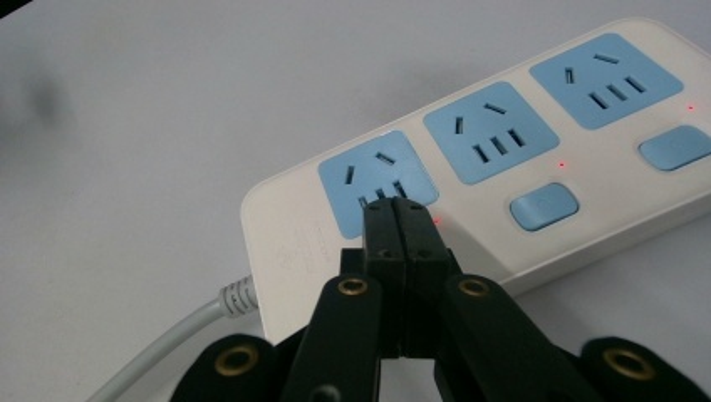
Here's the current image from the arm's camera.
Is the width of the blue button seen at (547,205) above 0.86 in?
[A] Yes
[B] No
B
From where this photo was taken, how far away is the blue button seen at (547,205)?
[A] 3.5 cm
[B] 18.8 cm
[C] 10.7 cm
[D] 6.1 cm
C
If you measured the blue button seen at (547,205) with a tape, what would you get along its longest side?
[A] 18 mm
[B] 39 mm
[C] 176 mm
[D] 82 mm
A
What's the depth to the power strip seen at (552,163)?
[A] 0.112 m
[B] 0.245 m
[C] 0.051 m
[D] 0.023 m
A
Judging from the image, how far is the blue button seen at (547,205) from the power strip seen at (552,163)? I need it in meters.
0.015 m
